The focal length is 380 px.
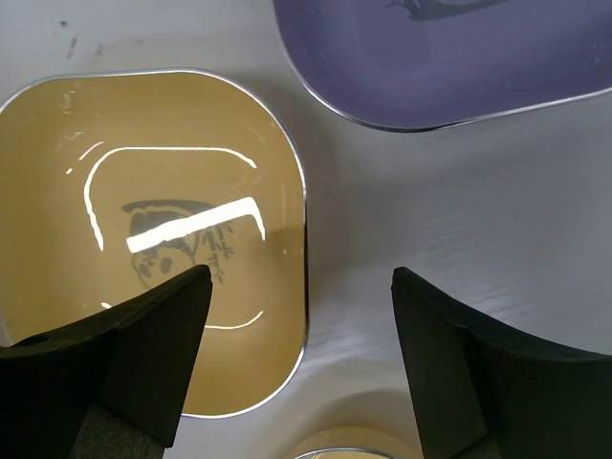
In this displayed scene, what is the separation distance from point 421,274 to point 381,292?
2.0 centimetres

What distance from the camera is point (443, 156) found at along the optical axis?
16.3 cm

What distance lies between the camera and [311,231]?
17.7 cm

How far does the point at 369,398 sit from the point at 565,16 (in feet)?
0.61

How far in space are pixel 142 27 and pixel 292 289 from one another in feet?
0.47

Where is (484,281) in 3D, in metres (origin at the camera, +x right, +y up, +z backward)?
(0.077, -0.025, -0.169)

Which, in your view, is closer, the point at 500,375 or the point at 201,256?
the point at 500,375

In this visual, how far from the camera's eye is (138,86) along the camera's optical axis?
0.16m

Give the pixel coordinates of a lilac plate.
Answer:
(450, 57)

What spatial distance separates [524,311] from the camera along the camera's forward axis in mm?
168

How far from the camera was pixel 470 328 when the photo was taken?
0.08 m

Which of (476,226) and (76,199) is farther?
(76,199)

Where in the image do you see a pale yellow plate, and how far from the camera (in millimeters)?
(153,239), 190 millimeters

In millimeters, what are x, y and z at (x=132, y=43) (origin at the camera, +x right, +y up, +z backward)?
(-86, 86, -175)

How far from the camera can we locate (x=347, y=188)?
17.1 centimetres

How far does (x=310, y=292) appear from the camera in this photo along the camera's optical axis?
0.596 ft

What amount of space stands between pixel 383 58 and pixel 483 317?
0.12 meters

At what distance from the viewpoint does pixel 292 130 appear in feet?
0.56

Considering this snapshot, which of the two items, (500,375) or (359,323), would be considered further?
(359,323)
